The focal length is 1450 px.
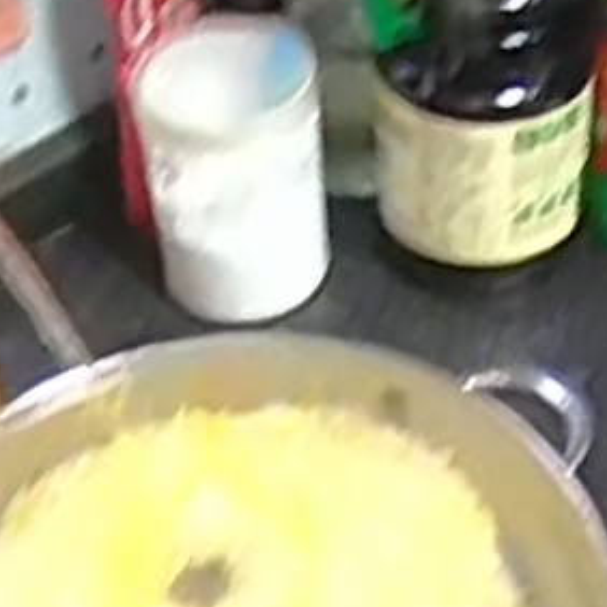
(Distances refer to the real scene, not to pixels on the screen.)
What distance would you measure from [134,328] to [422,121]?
0.597 ft

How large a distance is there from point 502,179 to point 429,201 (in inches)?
1.61

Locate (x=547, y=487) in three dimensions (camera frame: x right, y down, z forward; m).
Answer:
(0.092, 0.069, 0.546)

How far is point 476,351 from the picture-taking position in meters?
0.73

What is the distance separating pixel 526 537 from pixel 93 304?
0.27 metres

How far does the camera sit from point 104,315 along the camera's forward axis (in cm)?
72.9

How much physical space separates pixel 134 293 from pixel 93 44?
0.426ft

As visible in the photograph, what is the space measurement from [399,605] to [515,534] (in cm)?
5.1

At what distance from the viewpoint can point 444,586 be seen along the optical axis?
1.844 feet

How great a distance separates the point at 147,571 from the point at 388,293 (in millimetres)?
233

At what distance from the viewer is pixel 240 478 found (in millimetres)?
595

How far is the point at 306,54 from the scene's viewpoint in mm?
670

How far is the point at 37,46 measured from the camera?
0.73 metres

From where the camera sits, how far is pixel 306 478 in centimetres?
59.4

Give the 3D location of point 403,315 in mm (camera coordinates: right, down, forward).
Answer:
(52, 6, 758)

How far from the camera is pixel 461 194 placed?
681mm

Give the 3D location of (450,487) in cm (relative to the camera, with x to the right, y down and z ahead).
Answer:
(5.9, 7.3, 58.1)

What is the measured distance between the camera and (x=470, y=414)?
57.1cm
